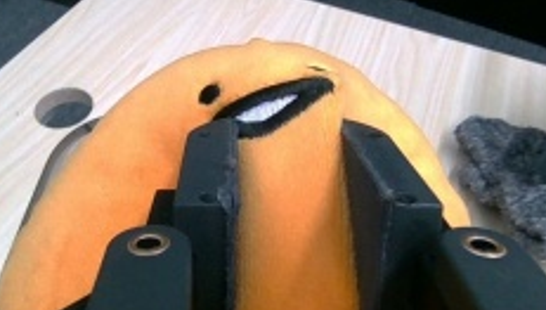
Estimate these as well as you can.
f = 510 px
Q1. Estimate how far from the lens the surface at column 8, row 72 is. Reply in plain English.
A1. The distance from the camera to the surface at column 8, row 72 is 45.8 cm.

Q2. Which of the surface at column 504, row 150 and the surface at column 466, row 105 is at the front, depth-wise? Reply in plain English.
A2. The nearer to the camera, of the surface at column 504, row 150 and the surface at column 466, row 105, is the surface at column 504, row 150.

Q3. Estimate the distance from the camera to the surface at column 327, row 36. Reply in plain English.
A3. Seen from the camera, the surface at column 327, row 36 lies at a depth of 51.9 cm.

